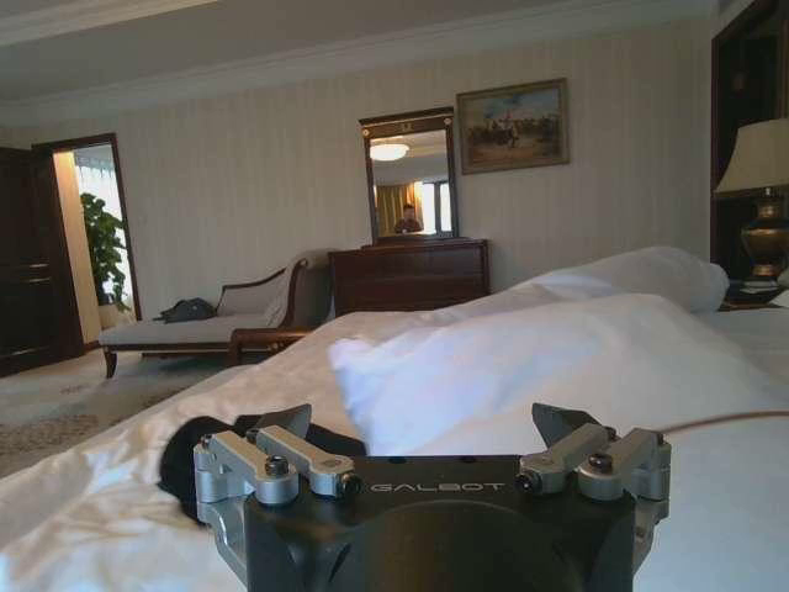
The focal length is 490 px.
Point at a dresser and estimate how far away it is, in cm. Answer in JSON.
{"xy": [425, 274], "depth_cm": 331.1}
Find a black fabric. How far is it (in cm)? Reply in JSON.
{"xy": [192, 308], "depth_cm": 390.0}
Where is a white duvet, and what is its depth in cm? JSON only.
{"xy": [89, 523], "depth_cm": 54.6}
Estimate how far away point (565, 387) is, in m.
0.375
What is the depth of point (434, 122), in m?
3.543
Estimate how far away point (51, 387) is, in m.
3.479
